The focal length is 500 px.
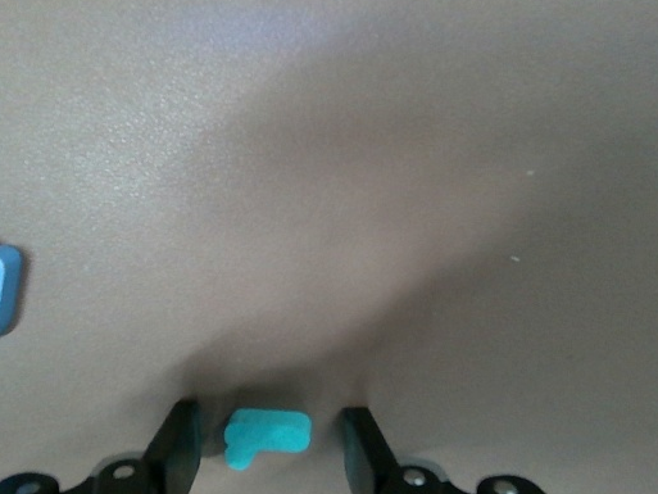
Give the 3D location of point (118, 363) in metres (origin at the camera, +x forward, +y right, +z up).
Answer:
(0.150, -0.065, -0.036)

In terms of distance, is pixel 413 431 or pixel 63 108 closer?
pixel 63 108

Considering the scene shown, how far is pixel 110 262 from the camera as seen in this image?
0.14 meters

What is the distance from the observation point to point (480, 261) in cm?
14.1

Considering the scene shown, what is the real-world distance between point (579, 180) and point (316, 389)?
0.313ft

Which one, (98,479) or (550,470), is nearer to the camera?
(98,479)

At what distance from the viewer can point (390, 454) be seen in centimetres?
12.5

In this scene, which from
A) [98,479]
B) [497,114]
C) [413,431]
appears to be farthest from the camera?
[413,431]

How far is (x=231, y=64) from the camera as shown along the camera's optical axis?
0.13 meters

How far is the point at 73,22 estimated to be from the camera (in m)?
0.13

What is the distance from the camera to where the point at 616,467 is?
0.16 metres

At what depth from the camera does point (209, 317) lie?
5.76 inches

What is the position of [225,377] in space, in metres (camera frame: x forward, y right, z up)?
(0.151, -0.032, -0.040)

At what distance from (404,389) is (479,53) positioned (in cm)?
9.7

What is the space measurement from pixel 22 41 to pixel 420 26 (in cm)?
10.5

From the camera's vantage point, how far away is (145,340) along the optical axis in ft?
0.49

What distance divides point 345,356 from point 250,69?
0.09 metres

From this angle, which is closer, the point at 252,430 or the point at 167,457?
the point at 167,457

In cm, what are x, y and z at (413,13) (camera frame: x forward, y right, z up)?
(12.6, 2.1, 5.9)

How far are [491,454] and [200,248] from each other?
11.0cm

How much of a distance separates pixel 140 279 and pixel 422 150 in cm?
8.8

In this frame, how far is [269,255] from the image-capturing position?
142mm

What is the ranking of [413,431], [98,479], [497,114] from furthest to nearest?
1. [413,431]
2. [497,114]
3. [98,479]
